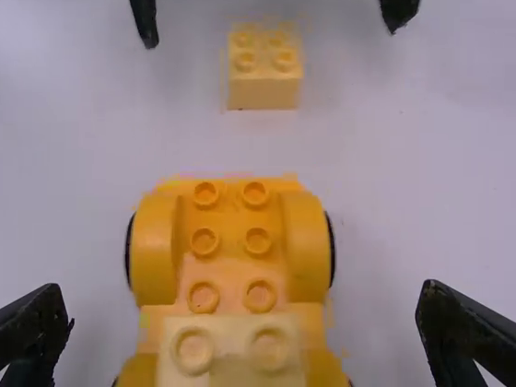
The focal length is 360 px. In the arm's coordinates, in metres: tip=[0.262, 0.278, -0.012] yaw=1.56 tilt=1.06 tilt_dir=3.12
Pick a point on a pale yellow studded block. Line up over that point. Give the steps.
Pale yellow studded block: pixel (266, 69)
Going straight down, the gripper lands at: (242, 307)
Gap right in the picture: about 0.011 m
Gap up in the picture: about 0.098 m
Picture right, in the arm's axes = (cos(yaw), sin(yaw)) = (cos(1.56), sin(1.56)) = (0.011, 1.000)
Picture up, in the arm's axes = (-sin(yaw), cos(yaw)) = (-1.000, 0.011)
Move = gap right * picture right + gap up * picture up = 0.011 * (0.011, 1.000) + 0.098 * (-1.000, 0.011) = (-0.098, 0.012) m
Goal = tip + move = (0.262, 0.278) + (-0.098, 0.012) = (0.164, 0.290) m
Distance to move = sqrt((-0.098)^2 + 0.012^2) = 0.099 m
Lined up to begin with (within 0.02 m)? 0.099 >= 0.02, so no
